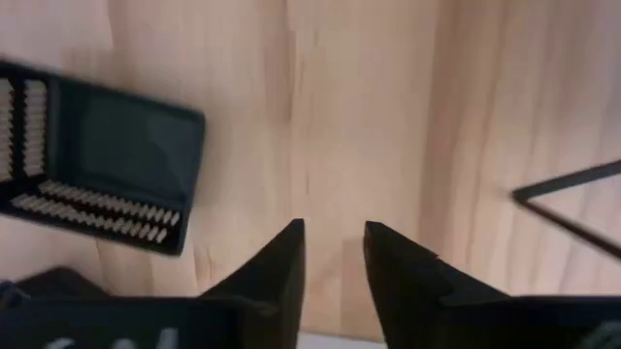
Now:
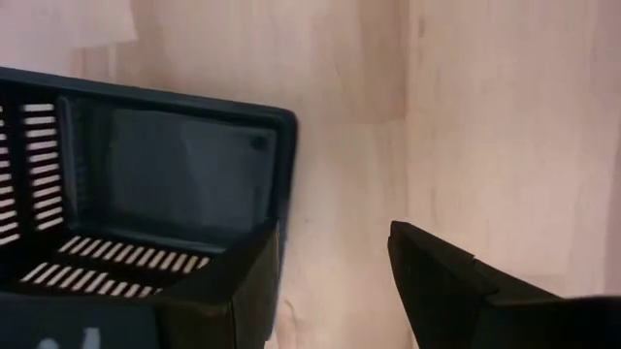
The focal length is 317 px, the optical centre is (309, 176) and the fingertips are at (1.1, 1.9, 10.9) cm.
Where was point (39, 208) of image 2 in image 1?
[28, 160]
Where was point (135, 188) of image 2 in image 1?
[100, 153]
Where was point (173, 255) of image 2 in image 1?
[121, 201]
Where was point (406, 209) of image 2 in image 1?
[289, 186]
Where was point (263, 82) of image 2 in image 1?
[197, 89]
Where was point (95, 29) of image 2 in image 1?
[83, 36]
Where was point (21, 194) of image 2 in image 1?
[17, 148]
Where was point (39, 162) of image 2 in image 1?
[32, 127]
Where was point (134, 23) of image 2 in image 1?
[112, 37]
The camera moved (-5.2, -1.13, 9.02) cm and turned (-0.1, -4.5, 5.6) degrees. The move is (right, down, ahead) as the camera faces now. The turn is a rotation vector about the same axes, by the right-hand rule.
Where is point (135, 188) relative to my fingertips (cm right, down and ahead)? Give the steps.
In image 1: (100, 153)
Lens distortion: small
With the camera's turn undone = (100, 153) rotated by (0.1, 4.5, -5.6) degrees = (133, 172)
Shift in y = 172 - 188 = -16 px
Pixels from centre = 172 - 176 = -4 px
Depth = (focal length * move down - pixels from centre * move ahead) / shift = (317 * (-1.13) - (-4) * 9.02) / (-16) = (-358.21 - (-36.08)) / (-16) = -322.13 / (-16) = 20.1 cm
Right of the camera ~ -11.2 cm
Down from the camera ~ 0.8 cm
From the fingertips = (right, down, depth) - fingertips = (-11.2, 0.8, 20.1) - (1.1, 1.9, 10.9) = (-12.3, -1.1, 9.2) cm
Would closing now pinch that exact spot? no
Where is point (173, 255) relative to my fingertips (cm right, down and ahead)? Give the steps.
In image 1: (121, 201)
Lens distortion: small
With the camera's turn undone = (121, 201) rotated by (0.1, 4.5, -5.6) degrees = (156, 216)
Shift in y = 216 - 255 = -39 px
Pixels from centre = 216 - 176 = 40 px
Depth = (focal length * move down - pixels from centre * move ahead) / shift = (317 * (-1.13) - 40 * 9.02) / (-39) = (-358.21 - 360.8) / (-39) = -719.01 / (-39) = 18.4 cm
Right of the camera = (x - centre x) * depth / focal length = (173 - 309) * 18.4 / 317 = -7.9 cm
Down from the camera = (y - centre y) * depth / focal length = (255 - 176) * 18.4 / 317 = 4.6 cm
From the fingertips = (right, down, depth) - fingertips = (-7.9, 4.6, 18.4) - (1.1, 1.9, 10.9) = (-9.0, 2.7, 7.5) cm
Would closing now pinch that exact spot? no
